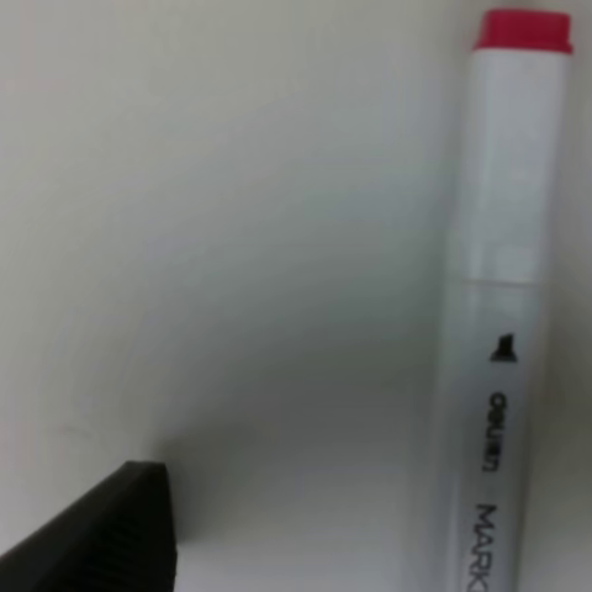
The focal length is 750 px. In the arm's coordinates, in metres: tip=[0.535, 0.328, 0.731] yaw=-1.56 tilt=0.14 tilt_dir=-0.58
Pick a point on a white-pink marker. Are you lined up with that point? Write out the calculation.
White-pink marker: at (507, 310)
Going straight down, the gripper lands at: (409, 483)
Gap right in the image ≈ 0.012 m
Gap up in the image ≈ 0.033 m
Image right, in the arm's axes = (cos(yaw), sin(yaw)) = (cos(-1.56), sin(-1.56)) = (0.011, -1.000)
Image up, in the arm's axes = (-sin(yaw), cos(yaw)) = (1.000, 0.011)
Move = gap right · image right + gap up · image up = 0.012 · (0.011, -1.000) + 0.033 · (1.000, 0.011) = (0.033, -0.012) m
New position = tip + move = (0.535, 0.328) + (0.033, -0.012) = (0.568, 0.316) m
Distance to move = √(0.033² + (-0.012)²) = 0.035 m
Lined up (within 0.02 m)? 0.035 ≥ 0.02, so no
